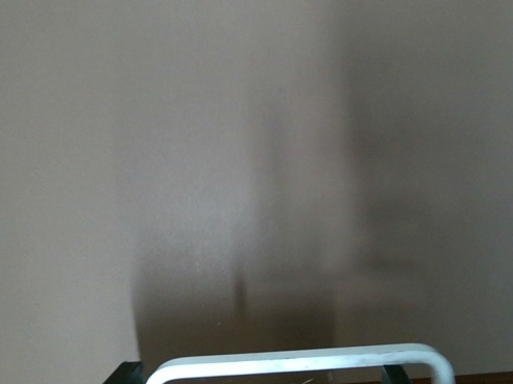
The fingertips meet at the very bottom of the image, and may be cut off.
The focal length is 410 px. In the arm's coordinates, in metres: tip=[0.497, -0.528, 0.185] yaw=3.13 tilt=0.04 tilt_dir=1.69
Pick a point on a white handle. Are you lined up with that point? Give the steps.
White handle: pixel (251, 363)
Where the gripper would land: (276, 265)
Error right in the image ≈ -0.011 m
Error up in the image ≈ -0.022 m
Image right, in the arm's axes = (cos(yaw), sin(yaw)) = (cos(3.13), sin(3.13)) = (-1.000, 0.012)
Image up, in the arm's axes = (-sin(yaw), cos(yaw)) = (-0.012, -1.000)
Move = error right × image right + error up × image up = -0.011 × (-1.000, 0.012) + (-0.022) × (-0.012, -1.000) = (0.011, 0.022) m
Target = tip + move = (0.497, -0.528) + (0.011, 0.022) = (0.508, -0.506) m
Length of the move = √(0.011² + 0.022²) = 0.025 m
Lined up (within 0.02 m)? 0.025 ≥ 0.02, so no
